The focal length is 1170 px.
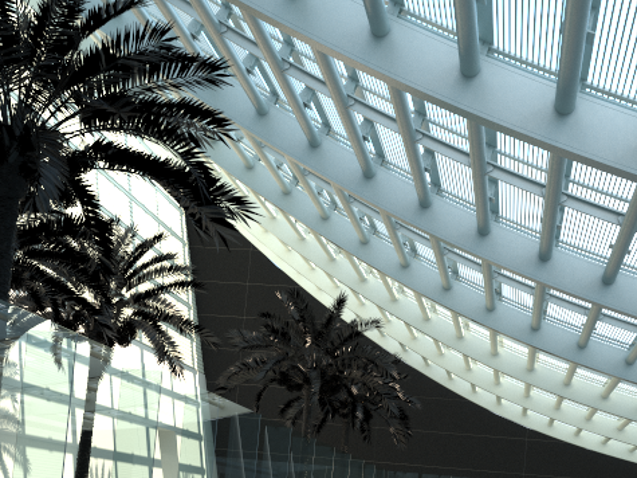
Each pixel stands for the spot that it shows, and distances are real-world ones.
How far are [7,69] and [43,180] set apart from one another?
8.02ft

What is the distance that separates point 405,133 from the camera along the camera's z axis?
14.3 meters

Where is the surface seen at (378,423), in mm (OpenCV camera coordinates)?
(2171, 6586, 41550)

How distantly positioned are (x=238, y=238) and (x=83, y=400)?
106 ft

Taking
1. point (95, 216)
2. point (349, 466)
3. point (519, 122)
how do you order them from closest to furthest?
point (519, 122) < point (95, 216) < point (349, 466)

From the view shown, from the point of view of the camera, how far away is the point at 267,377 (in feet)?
140

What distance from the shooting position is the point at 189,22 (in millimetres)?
17550

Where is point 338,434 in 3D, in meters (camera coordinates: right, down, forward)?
(0.73, 7.00, 41.69)

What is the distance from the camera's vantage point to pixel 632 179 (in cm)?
1107

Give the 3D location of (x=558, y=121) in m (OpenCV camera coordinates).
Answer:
(2.22, -1.06, 11.15)

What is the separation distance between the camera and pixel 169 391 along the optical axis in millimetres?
14471

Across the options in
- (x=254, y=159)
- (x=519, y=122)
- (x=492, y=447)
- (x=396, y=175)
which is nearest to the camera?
(x=519, y=122)

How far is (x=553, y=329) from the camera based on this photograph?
896 inches

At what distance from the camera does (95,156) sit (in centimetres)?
1233

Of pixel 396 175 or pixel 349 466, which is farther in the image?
pixel 349 466

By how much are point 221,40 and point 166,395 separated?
461 cm

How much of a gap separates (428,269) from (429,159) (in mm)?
7567

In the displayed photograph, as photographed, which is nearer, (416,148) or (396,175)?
(416,148)

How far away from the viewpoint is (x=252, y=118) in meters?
18.2

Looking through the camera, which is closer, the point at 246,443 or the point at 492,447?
the point at 246,443

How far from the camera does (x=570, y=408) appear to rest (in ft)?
112

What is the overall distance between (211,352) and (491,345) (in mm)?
17668

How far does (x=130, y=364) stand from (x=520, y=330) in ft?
37.9
